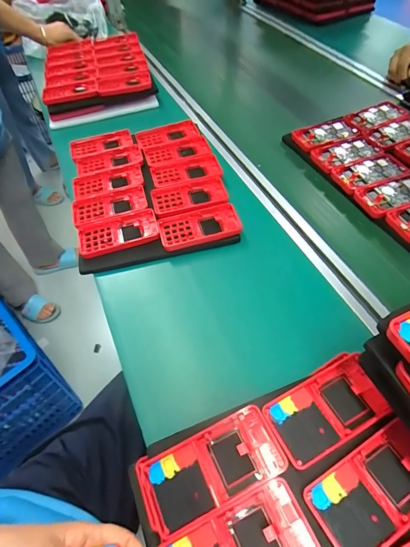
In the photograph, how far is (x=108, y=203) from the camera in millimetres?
595

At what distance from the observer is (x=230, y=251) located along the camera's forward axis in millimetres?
541

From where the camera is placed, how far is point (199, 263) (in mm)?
533

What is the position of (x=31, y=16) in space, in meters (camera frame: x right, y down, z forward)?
(-0.568, -0.839, 1.110)

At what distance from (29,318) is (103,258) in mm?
996

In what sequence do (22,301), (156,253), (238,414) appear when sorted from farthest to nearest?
(22,301) → (156,253) → (238,414)

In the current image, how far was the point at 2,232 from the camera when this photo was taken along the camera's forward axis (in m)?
1.235

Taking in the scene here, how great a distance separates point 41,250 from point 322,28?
1.458 m

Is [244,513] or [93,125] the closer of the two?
[244,513]

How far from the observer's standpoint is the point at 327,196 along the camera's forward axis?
2.056 feet

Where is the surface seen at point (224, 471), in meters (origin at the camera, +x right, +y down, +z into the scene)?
(0.018, 0.181, 0.310)

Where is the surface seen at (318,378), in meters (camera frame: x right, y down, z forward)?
(0.115, 0.107, 0.345)

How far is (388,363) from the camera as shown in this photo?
0.870 feet

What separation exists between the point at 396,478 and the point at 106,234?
483 millimetres

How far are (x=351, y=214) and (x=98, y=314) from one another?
3.655 ft

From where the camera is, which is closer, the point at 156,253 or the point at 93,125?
the point at 156,253

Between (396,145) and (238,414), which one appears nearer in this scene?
(238,414)

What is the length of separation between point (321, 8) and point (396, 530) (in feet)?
5.867

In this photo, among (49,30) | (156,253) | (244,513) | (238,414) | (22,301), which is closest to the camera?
(244,513)

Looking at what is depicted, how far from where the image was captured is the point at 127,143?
698 millimetres

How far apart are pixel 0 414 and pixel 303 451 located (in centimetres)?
85.2

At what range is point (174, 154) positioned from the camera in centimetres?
68.3

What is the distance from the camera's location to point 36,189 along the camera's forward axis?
1.888m
